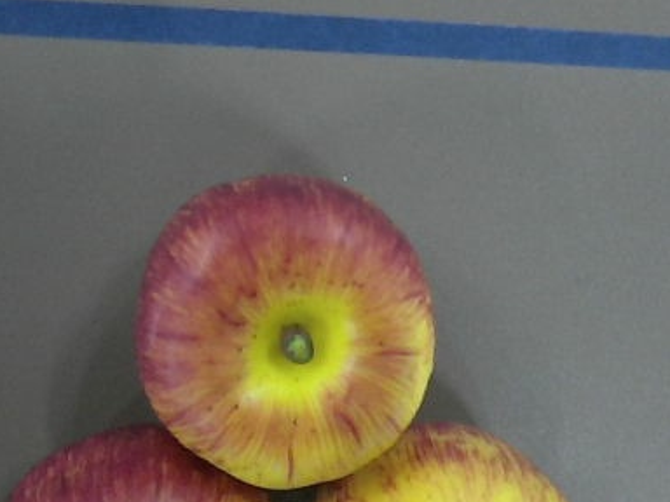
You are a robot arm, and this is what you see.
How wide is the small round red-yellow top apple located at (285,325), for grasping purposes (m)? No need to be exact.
Approx. 0.06 meters.
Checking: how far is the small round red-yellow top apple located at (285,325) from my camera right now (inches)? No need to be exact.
Approx. 7 inches.
